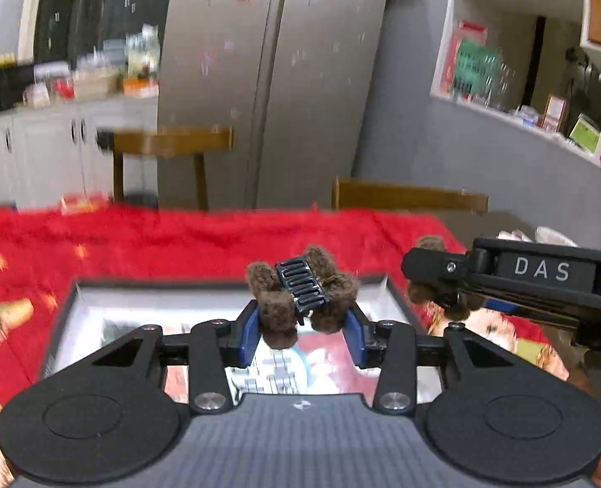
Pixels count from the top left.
<question>Which sits closer to the camera, the shallow printed tray seen at (145,303) or the spot at pixel (316,440), in this frame? Tell me briefly.</question>
<answer>The spot at pixel (316,440), by the look of it.</answer>
<question>I'd like to know which is nearer the camera: the spot at pixel (216,265) or the spot at pixel (390,122). Answer in a sentence.</question>
<answer>The nearer one is the spot at pixel (216,265).</answer>
<question>Measure the straight-line distance from the shallow printed tray seen at (145,303) to the spot at pixel (518,178). Tell me briefly.</question>
<answer>Somewhere around 97.1 centimeters.</answer>
<question>Say the depth of the spot at pixel (242,240). Answer in a sentence.</question>
<answer>The spot at pixel (242,240) sits about 40.6 centimeters away.</answer>
<question>How distant is the spot at pixel (216,265) from the spot at pixel (316,440)? Tell me briefly.</question>
<answer>Estimated: 33.1 centimeters.</answer>
<question>Tell me the distance from the viewpoint to the spot at pixel (173,270). Tell me briefly.</question>
<answer>Somewhere near 34.0 centimeters.</answer>
